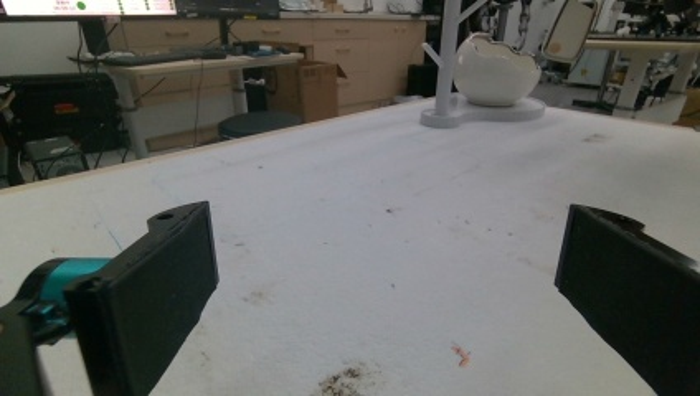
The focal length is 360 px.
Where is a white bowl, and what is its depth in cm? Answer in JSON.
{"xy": [497, 71], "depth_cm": 53.0}
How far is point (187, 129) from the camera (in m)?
1.973
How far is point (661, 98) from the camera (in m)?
2.427
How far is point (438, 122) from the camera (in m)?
0.504
